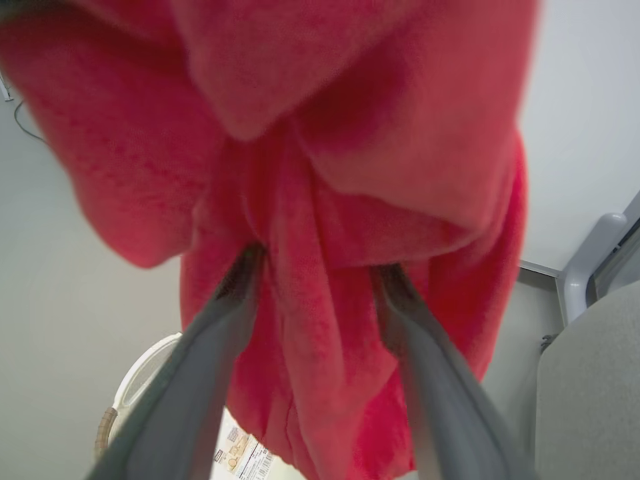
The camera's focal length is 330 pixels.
Input: What depth does the camera see the spot at pixel 555,97 at? Measure in centimetres. No need to be exact. Digits only.
Output: 49
Input: camera to the spot at pixel 601,242 distance pls
Measure in centimetres. No need to be exact. Digits only.
Output: 59
Input: Range to the spot at pixel 521,293? Measure in centimetres. No need to be exact. Digits only.
Output: 72
